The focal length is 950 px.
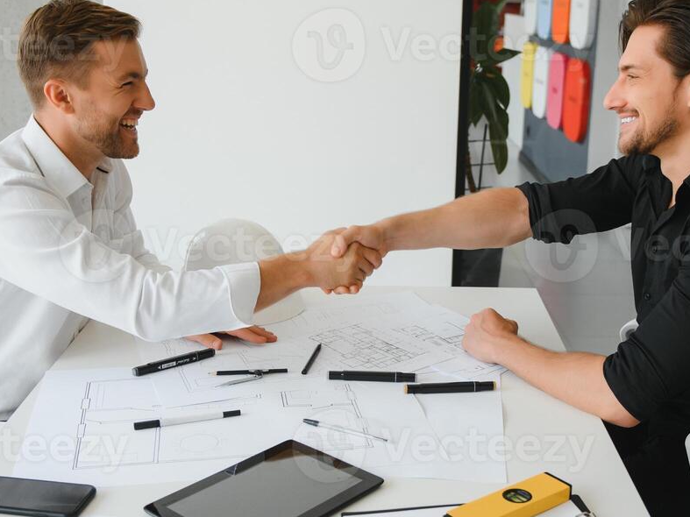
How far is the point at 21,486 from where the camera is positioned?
139cm

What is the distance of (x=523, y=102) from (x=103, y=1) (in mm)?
1570

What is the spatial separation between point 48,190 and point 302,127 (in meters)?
1.56

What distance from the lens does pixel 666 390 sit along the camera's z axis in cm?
165

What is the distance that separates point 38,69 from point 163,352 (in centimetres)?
70

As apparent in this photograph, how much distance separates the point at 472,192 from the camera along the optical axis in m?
3.64

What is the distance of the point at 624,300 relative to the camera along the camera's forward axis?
145 inches

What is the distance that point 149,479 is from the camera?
4.69 ft

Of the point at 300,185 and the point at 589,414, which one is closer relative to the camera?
the point at 589,414

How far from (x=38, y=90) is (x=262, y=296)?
717 mm

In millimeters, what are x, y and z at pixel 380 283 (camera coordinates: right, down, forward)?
(138, 95, 3623)

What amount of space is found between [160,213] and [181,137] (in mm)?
297

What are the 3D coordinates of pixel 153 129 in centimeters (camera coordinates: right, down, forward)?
(-68, -46, 347)

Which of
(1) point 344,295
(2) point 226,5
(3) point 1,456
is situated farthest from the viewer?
(2) point 226,5

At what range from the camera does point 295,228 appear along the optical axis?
356 centimetres

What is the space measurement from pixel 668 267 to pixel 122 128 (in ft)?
4.14

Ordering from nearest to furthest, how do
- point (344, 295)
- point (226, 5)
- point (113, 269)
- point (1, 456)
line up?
1. point (1, 456)
2. point (113, 269)
3. point (344, 295)
4. point (226, 5)

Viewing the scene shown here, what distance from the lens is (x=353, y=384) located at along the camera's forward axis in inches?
70.0

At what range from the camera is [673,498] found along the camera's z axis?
1793 mm

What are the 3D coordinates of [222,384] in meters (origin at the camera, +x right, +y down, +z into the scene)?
(-0.23, 0.24, 1.79)

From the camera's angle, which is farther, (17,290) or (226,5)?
(226,5)

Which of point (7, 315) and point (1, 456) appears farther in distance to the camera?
point (7, 315)

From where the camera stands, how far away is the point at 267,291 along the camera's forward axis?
1.94 m
